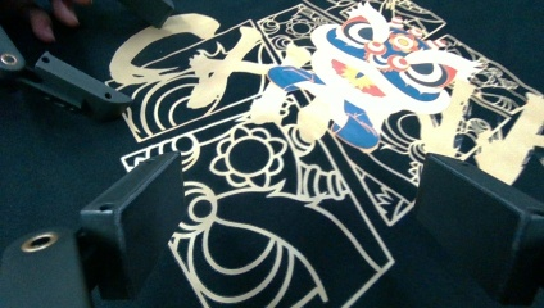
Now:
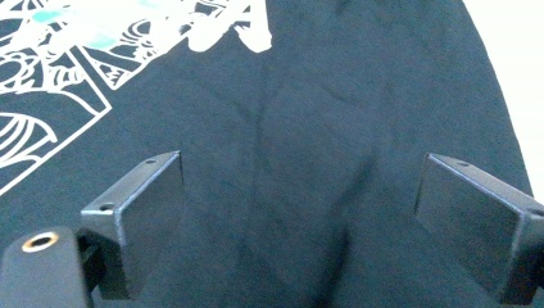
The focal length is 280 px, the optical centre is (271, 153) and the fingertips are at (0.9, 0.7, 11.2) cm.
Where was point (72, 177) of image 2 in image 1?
out of view
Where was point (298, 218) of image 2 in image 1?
out of view
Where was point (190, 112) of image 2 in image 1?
out of view
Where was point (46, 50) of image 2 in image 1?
[295, 133]
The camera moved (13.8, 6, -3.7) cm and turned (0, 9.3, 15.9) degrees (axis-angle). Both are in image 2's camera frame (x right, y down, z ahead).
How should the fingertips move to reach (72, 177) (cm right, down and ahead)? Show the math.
Same point in image 1: out of view, so can't triangulate
Depth by eye ~ 14.1 cm
Right of the camera = (x - centre x) * depth / focal length = (72 - 271) * 14.1 / 280 = -10.0 cm
Down from the camera = (y - centre y) * depth / focal length = (177 - 153) * 14.1 / 280 = 1.2 cm
From the fingertips = (right, down, depth) - fingertips = (-10.0, 1.2, 14.1) - (0.9, 0.7, 11.2) = (-10.9, 0.5, 2.9) cm
Between the fingers? no
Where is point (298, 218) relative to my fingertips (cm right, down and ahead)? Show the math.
Same point in image 1: out of view, so can't triangulate
Depth by eye ~ 13.2 cm
Right of the camera = (x - centre x) * depth / focal length = (298 - 271) * 13.2 / 280 = 1.3 cm
Down from the camera = (y - centre y) * depth / focal length = (218 - 153) * 13.2 / 280 = 3.1 cm
From the fingertips = (right, down, depth) - fingertips = (1.3, 3.1, 13.2) - (0.9, 0.7, 11.2) = (0.4, 2.4, 2.0) cm
Between the fingers? no
